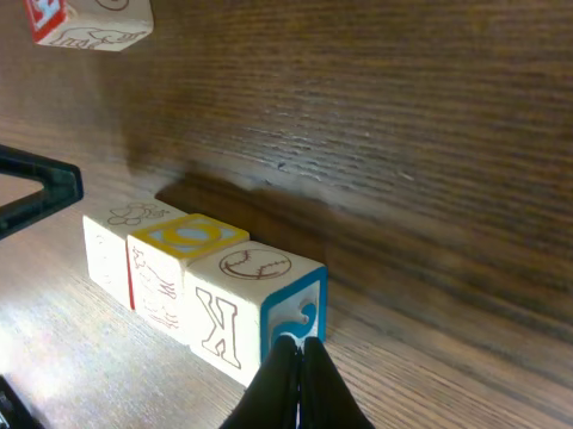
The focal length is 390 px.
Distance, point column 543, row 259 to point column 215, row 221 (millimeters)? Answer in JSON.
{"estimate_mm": 102}
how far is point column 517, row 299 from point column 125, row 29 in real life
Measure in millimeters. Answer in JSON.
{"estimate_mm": 147}
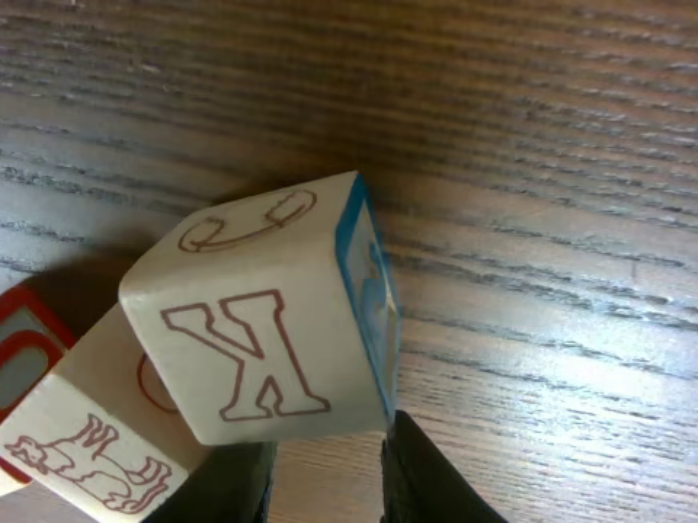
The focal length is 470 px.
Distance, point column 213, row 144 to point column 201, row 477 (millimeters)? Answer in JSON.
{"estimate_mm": 52}
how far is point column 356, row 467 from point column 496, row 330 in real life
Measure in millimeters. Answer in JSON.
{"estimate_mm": 50}
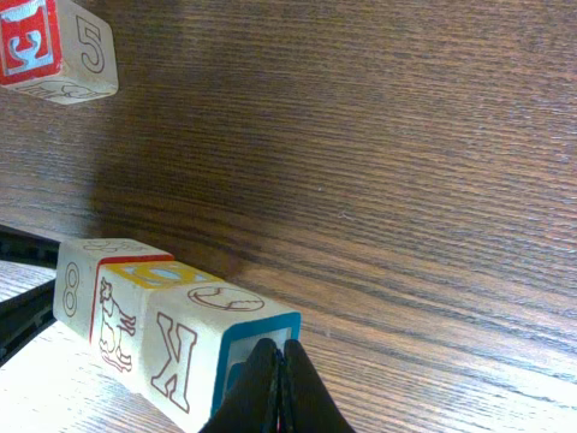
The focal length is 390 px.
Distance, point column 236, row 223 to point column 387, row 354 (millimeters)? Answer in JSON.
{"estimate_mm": 74}
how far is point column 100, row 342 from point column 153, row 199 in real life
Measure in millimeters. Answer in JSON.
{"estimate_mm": 63}
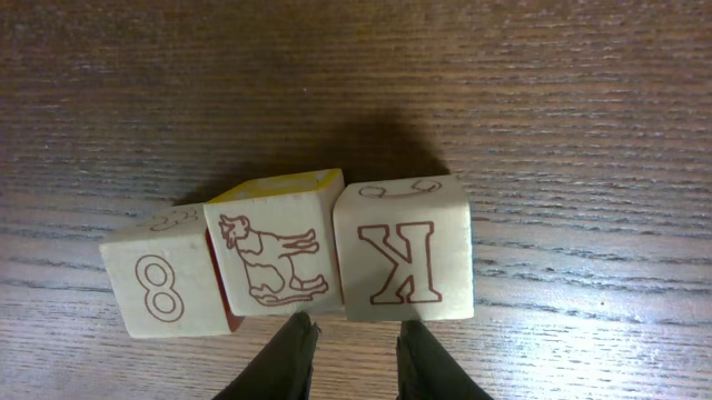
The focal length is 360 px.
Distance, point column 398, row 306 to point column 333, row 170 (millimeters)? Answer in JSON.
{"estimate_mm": 43}
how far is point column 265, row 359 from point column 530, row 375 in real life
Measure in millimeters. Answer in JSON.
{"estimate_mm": 96}
